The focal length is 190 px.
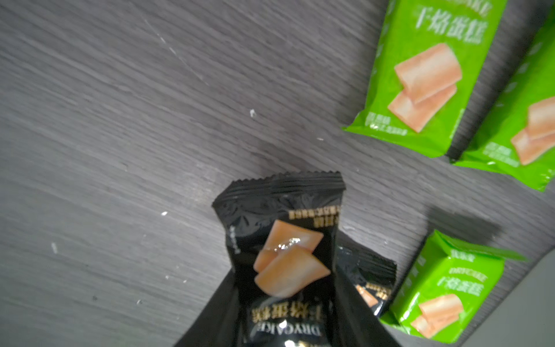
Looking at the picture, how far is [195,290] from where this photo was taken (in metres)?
0.123

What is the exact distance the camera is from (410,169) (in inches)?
4.20

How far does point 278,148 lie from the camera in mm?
101

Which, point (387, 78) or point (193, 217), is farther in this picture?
point (193, 217)

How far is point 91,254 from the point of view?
0.372 ft

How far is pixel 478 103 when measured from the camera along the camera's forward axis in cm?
9.9

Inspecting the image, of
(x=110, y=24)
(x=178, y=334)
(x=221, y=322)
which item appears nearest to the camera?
(x=221, y=322)

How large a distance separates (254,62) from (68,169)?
0.108 metres

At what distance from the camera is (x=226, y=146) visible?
0.100m

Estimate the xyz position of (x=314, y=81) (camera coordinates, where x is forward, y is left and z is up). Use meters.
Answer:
(0.093, -0.017, 0.039)

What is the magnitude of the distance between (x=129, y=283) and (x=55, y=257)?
0.140 ft

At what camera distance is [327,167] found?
104 mm

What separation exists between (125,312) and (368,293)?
0.155 meters

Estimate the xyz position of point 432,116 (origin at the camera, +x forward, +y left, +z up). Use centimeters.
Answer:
(8.5, -6.7, 2.2)

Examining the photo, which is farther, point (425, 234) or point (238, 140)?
point (425, 234)

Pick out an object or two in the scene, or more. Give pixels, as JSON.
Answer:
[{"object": "black packet", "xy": [288, 263]}]

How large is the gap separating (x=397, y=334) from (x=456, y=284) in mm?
61

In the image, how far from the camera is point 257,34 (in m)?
0.087
